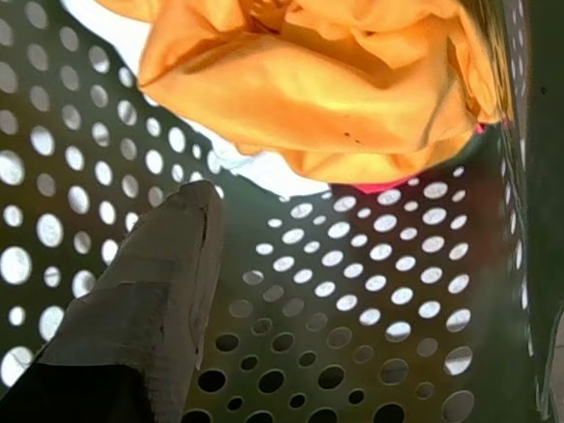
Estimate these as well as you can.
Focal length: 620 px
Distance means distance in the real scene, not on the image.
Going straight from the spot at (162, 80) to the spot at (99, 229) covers 11.5 cm.
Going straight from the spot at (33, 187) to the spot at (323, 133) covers 15.6 cm.
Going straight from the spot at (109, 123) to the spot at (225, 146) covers 11.2 cm.
